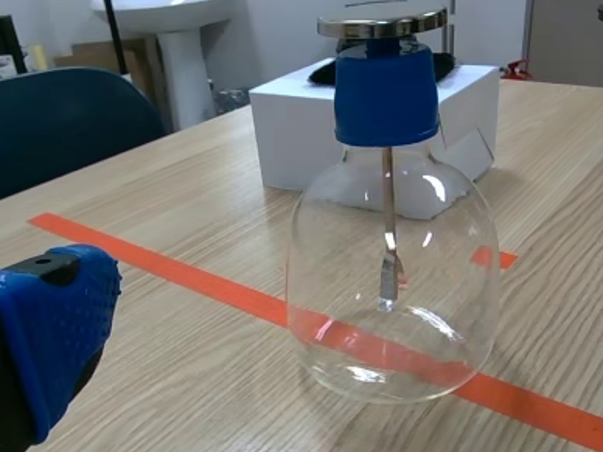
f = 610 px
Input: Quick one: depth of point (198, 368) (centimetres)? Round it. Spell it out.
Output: twenty-nine centimetres
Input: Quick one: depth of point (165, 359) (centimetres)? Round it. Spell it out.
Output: thirty centimetres
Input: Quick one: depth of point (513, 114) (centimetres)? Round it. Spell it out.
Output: sixty-three centimetres
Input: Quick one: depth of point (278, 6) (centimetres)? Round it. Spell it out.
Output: two hundred fifty-three centimetres
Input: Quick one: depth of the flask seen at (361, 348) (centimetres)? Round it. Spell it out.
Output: twenty-four centimetres
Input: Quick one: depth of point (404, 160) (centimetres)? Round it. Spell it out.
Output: twenty-three centimetres
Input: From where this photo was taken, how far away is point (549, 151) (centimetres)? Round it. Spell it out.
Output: fifty-three centimetres
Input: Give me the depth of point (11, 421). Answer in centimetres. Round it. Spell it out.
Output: nine centimetres
